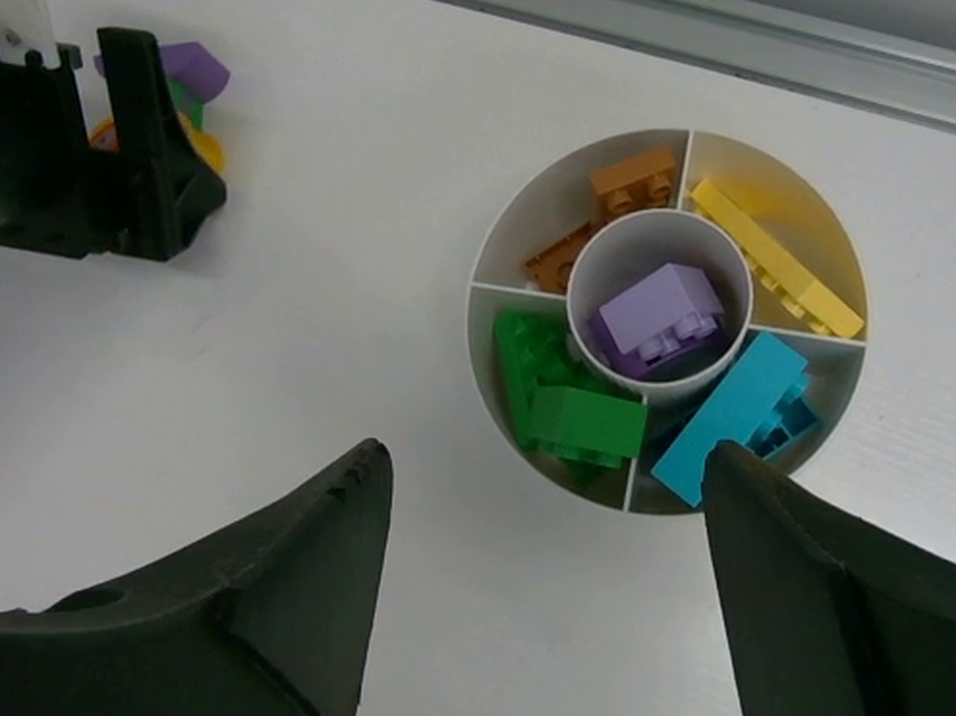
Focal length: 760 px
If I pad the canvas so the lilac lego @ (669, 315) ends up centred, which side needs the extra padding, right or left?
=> Right
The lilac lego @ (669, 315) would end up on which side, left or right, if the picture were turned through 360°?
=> Right
